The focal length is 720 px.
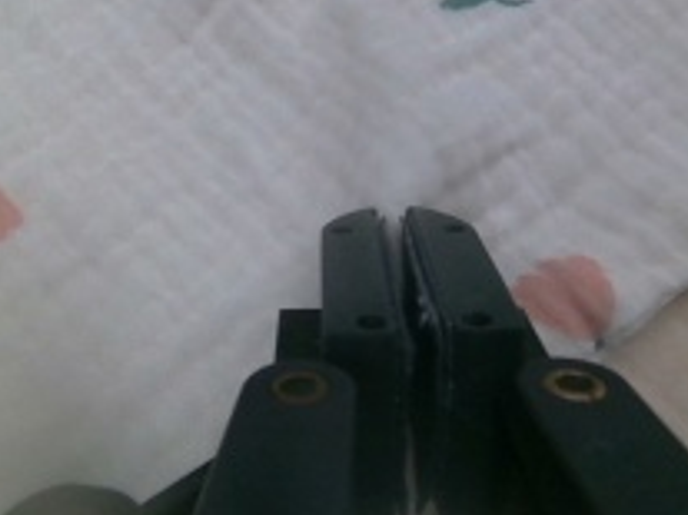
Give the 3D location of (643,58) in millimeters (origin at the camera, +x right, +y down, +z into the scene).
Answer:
(54, -36, 129)

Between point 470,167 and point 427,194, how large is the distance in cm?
1.5

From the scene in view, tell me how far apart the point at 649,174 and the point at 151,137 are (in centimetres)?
8.2

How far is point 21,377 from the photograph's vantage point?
0.308ft

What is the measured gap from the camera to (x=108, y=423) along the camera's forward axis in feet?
0.30

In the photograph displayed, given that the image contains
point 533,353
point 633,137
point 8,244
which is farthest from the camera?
point 633,137

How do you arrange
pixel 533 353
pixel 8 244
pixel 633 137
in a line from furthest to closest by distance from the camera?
pixel 633 137
pixel 8 244
pixel 533 353

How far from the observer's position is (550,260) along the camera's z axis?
0.12m

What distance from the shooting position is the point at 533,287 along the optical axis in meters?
0.11

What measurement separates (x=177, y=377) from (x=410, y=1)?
84mm

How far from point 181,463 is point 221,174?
0.139 ft

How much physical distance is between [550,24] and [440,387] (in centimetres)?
8.4

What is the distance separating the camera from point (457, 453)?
7.7cm

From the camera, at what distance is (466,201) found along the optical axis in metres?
0.11

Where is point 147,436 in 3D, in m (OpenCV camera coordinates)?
(-0.025, 0.023, 0.091)

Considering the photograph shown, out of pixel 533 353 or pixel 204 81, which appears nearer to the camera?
pixel 533 353

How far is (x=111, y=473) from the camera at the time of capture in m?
0.09

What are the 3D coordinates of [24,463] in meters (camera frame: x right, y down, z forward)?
(-0.040, 0.026, 0.090)

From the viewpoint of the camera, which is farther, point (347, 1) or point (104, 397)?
point (347, 1)

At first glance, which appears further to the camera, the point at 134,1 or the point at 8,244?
the point at 134,1

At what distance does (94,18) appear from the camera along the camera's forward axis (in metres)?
0.14

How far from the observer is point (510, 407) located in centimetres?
7.3

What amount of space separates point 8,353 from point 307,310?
0.04m
